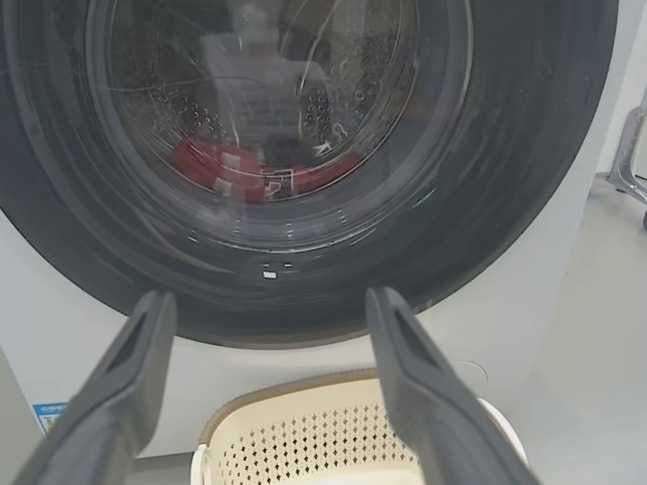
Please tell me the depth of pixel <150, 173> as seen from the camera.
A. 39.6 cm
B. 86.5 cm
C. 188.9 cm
A
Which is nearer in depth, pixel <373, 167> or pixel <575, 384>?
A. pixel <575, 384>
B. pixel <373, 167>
B
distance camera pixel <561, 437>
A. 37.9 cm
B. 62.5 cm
B
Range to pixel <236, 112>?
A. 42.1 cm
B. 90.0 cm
A
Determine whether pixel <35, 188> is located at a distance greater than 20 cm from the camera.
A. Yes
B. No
A
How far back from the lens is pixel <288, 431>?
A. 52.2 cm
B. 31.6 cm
A
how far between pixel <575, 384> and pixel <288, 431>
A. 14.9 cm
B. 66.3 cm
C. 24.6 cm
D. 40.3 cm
D
